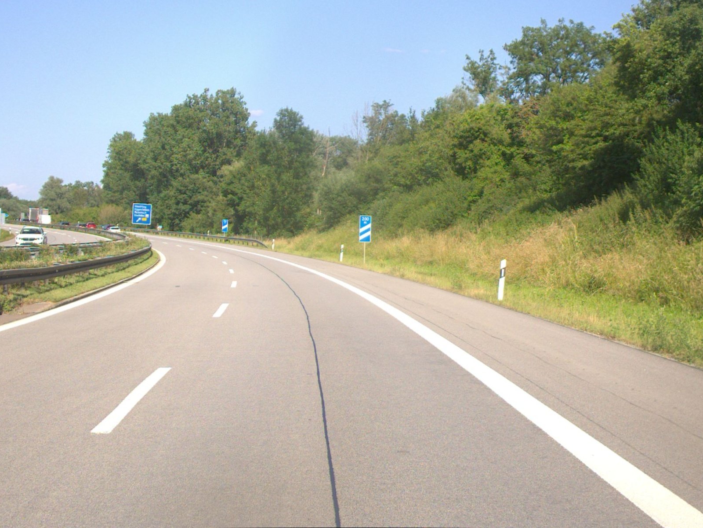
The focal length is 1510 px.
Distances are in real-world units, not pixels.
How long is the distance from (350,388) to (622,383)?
2962mm

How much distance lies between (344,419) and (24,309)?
64.0 feet

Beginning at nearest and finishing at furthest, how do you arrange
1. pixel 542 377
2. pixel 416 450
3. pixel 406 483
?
pixel 406 483 < pixel 416 450 < pixel 542 377

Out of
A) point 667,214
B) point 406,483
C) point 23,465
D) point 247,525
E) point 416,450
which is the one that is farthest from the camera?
point 667,214

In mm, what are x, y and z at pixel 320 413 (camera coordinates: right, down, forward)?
(-274, 1299, 13197)

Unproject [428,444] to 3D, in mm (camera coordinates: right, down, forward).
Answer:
(574, 1333, 11223)

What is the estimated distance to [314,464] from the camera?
400 inches

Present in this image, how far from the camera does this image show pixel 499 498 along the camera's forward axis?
8.91 meters

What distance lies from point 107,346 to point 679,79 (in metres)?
33.2

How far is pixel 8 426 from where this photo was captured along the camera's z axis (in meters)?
12.4

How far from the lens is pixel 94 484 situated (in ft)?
30.9

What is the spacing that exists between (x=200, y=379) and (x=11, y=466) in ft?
20.3

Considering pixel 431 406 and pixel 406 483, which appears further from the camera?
pixel 431 406

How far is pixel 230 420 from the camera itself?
1270cm

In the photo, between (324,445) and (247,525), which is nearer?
(247,525)

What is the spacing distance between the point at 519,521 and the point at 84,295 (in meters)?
29.4

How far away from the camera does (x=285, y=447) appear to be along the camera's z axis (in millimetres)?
11052

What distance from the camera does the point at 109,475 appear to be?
991 cm

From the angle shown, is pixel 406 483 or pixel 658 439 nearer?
pixel 406 483

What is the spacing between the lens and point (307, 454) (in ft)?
35.2

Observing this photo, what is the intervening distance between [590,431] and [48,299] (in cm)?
2363

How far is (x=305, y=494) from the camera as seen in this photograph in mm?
8981

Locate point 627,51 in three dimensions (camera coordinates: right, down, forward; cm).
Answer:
(955, -731, 5220)
